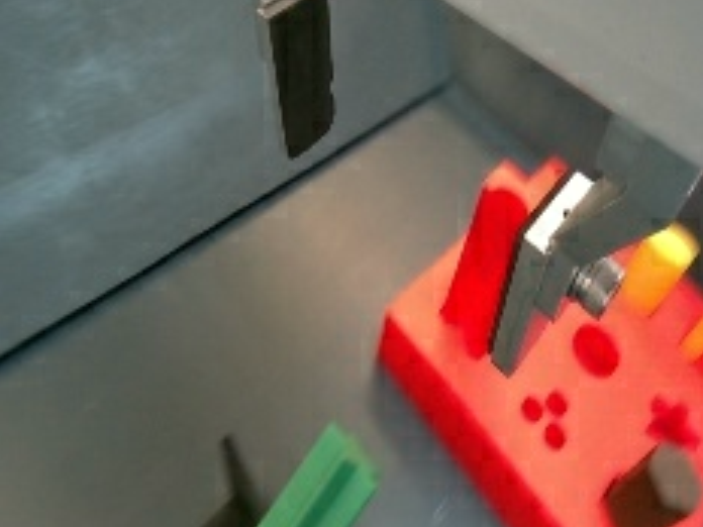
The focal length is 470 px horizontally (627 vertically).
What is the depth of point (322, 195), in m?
0.465
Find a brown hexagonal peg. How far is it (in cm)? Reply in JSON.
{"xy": [665, 489], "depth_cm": 26.4}
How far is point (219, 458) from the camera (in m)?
0.334
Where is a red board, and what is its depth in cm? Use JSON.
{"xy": [543, 443], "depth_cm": 32.2}
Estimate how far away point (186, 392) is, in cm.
35.3
